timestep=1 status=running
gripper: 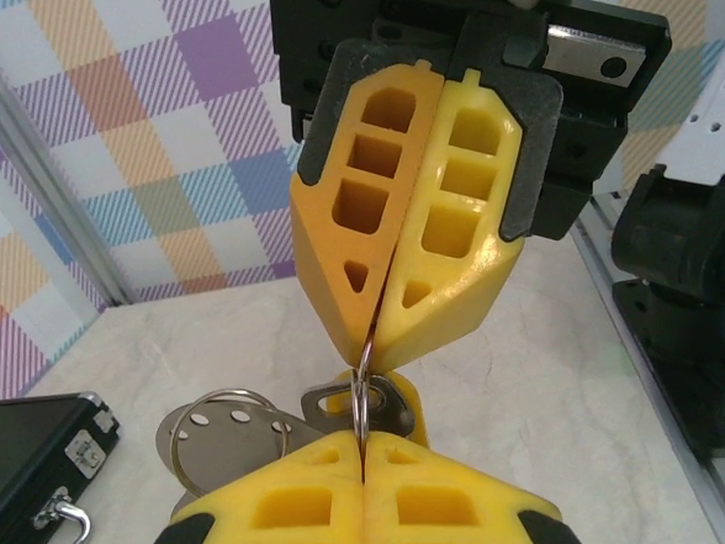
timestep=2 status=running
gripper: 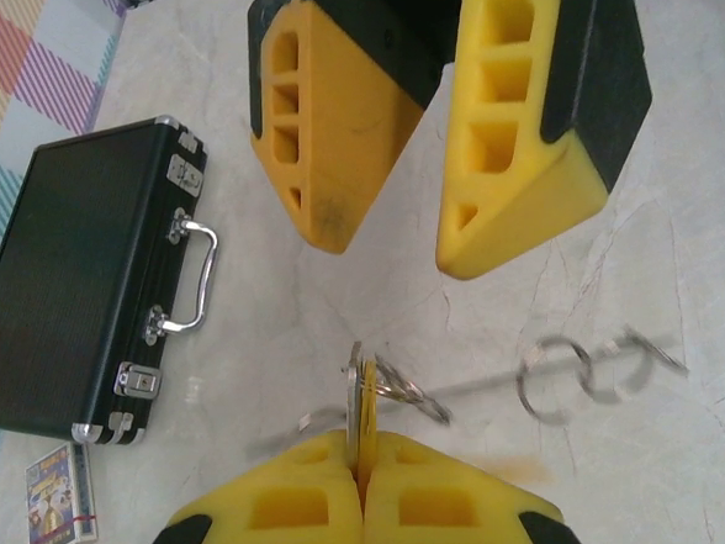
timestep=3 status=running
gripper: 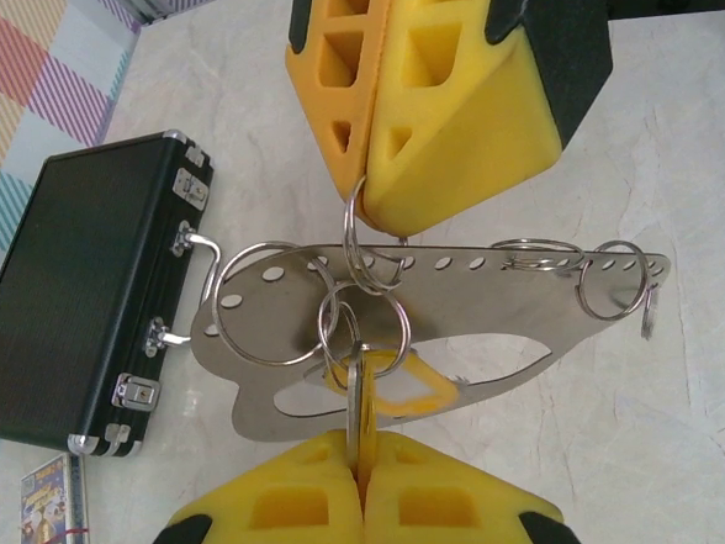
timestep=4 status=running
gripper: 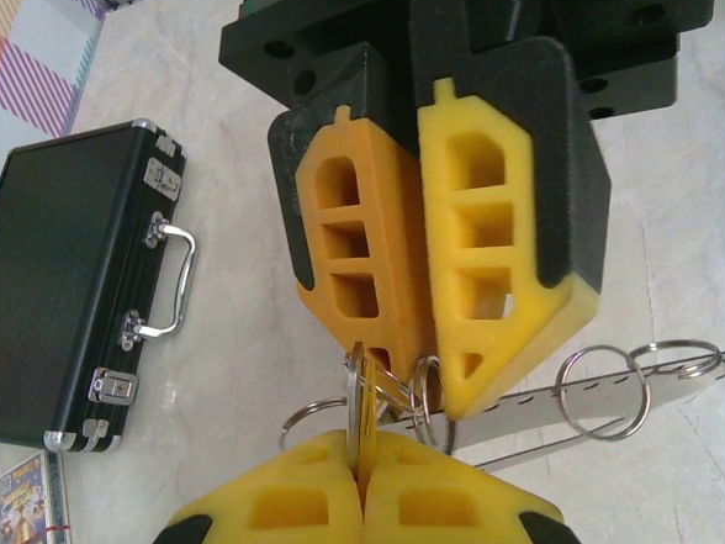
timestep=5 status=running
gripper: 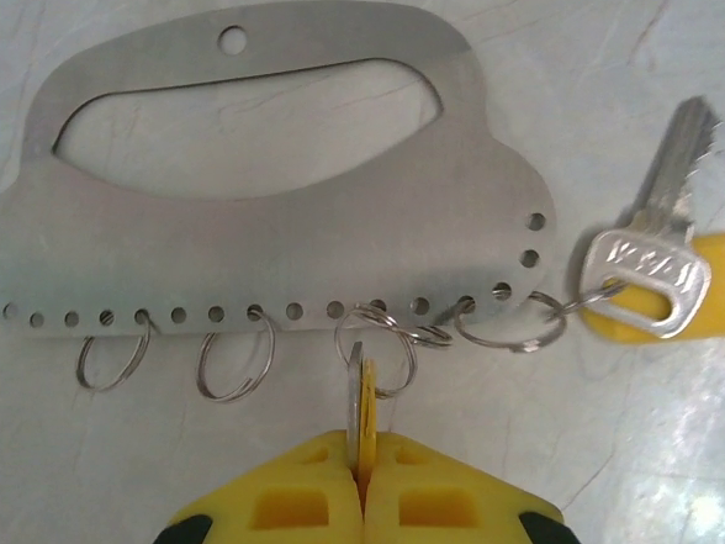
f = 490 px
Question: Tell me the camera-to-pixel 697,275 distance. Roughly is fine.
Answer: roughly 11 cm

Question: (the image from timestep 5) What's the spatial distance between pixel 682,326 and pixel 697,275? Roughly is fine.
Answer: roughly 1 cm

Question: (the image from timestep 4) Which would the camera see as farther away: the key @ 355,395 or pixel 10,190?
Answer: pixel 10,190

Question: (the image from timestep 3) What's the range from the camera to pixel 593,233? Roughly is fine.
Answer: roughly 33 cm

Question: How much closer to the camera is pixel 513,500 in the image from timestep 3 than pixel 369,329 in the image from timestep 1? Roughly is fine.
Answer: 3 cm

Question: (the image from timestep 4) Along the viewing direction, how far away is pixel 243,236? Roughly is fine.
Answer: roughly 44 cm

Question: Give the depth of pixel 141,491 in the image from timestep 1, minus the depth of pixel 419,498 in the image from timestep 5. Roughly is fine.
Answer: 35 cm

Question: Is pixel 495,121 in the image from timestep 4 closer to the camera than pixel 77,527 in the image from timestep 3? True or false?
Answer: true

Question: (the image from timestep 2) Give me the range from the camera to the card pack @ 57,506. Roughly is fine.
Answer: roughly 41 cm

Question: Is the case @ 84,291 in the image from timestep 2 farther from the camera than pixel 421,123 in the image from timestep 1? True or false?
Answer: true

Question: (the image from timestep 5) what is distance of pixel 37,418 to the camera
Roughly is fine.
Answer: roughly 13 cm

